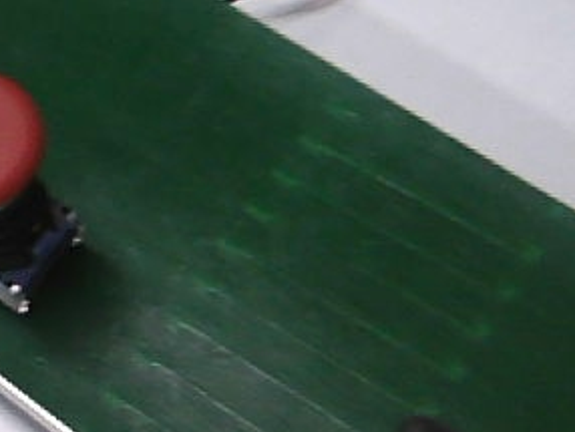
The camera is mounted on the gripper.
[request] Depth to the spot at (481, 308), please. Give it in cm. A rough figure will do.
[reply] Maybe 29 cm.
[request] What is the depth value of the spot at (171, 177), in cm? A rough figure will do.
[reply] About 31 cm.
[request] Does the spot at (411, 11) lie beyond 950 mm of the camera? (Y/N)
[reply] N
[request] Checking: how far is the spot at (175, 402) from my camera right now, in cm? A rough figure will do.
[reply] I'd say 28 cm.
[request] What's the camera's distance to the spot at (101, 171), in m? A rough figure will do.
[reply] About 0.31 m.
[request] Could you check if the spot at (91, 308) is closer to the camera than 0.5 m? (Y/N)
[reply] Y
